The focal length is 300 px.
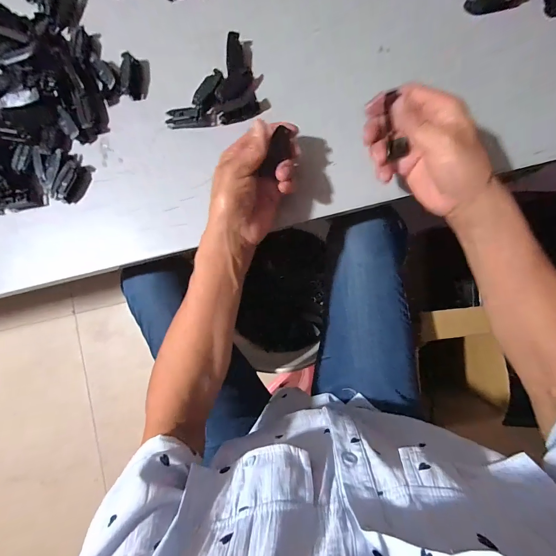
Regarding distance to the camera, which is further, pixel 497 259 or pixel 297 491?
pixel 497 259

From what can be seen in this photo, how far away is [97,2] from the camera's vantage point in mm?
376

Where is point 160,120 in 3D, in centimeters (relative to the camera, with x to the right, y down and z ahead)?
(-13.9, -18.7, 36.1)

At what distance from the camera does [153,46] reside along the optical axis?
14.65 inches

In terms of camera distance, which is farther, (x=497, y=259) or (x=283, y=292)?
(x=283, y=292)

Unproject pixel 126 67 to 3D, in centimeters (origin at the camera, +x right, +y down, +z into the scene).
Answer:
(-17.7, -24.6, 35.5)

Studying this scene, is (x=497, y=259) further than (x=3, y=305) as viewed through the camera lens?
No

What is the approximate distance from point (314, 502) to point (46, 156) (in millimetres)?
453

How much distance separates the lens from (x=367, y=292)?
0.39 metres

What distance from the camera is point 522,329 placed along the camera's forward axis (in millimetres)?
283

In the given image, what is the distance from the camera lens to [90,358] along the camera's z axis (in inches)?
36.21

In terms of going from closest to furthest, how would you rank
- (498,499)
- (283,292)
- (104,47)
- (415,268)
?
(498,499) < (104,47) < (415,268) < (283,292)

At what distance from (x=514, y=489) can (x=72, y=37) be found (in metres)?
0.63

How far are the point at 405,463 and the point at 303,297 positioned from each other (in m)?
0.45

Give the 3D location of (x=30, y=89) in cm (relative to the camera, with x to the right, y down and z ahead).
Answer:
(-27.9, -21.3, 34.3)

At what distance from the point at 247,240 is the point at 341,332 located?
0.21m

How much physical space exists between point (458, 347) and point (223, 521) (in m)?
0.55

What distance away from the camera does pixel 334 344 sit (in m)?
0.43

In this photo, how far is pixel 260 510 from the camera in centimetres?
22.2

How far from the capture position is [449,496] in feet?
0.73

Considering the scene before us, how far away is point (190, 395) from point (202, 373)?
0.02 meters

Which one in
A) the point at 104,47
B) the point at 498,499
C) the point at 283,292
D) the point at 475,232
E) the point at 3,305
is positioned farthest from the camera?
the point at 3,305

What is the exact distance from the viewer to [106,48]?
37.0cm
